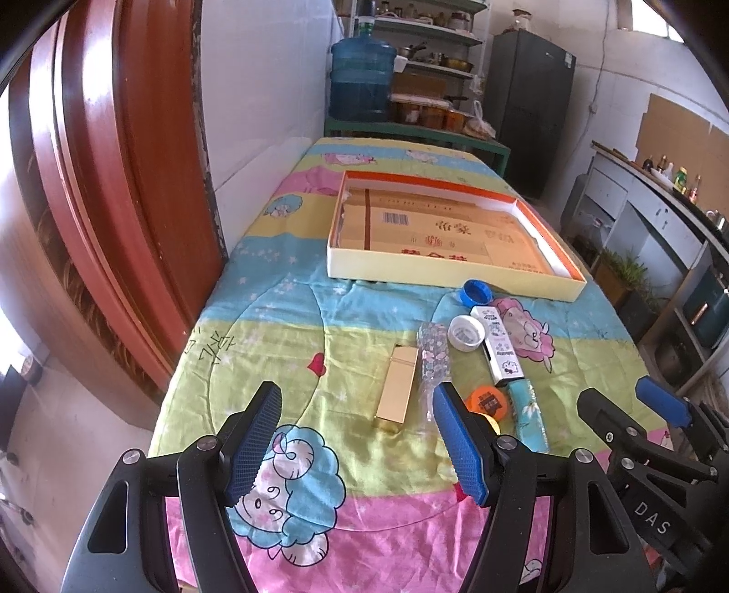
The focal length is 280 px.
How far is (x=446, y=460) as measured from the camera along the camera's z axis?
0.155 m

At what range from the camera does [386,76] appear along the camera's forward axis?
0.839m

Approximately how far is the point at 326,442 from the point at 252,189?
0.309 metres

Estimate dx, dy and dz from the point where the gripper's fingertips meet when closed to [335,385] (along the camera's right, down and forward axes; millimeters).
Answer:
(-16, 15, 57)

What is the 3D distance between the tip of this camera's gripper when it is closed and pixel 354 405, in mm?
55

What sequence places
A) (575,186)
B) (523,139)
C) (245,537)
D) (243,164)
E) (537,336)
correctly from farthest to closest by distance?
(523,139) → (575,186) → (243,164) → (537,336) → (245,537)

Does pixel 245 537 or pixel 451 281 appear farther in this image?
pixel 451 281

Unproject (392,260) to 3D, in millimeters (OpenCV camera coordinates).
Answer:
(30, -46, 245)

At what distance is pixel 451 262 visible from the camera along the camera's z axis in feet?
0.800

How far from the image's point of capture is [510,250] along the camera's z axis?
0.326 metres

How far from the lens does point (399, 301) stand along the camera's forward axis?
24.8 cm

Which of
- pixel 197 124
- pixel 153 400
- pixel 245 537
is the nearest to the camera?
pixel 245 537

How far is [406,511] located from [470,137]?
1283 millimetres

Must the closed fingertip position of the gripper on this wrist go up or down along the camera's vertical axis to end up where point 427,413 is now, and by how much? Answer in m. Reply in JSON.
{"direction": "down", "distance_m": 0.033}

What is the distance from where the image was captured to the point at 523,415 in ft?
0.544

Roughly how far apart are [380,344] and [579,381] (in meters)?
0.193

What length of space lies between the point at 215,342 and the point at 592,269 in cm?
163.8

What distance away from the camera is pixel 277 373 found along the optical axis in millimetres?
189

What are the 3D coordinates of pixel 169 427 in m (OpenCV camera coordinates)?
(-0.130, 0.078, 0.148)

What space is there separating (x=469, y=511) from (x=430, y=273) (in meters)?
0.201

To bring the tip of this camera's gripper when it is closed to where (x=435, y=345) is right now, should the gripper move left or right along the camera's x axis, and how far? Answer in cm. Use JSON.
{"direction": "right", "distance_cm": 5.5}

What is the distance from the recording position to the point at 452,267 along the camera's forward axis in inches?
9.75

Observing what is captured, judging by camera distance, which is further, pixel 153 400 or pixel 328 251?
pixel 153 400

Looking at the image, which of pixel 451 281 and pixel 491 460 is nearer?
pixel 491 460

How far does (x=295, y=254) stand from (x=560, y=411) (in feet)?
0.954

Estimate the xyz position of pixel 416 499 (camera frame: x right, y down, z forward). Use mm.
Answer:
(34, 110, 138)

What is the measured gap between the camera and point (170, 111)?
129 mm
